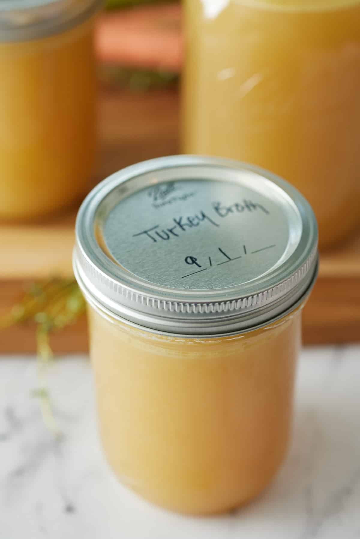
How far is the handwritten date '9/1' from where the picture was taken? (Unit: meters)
0.451 m
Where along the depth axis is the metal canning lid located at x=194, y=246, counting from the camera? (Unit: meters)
0.459 m
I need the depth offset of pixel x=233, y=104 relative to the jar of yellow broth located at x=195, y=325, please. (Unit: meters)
0.118 m
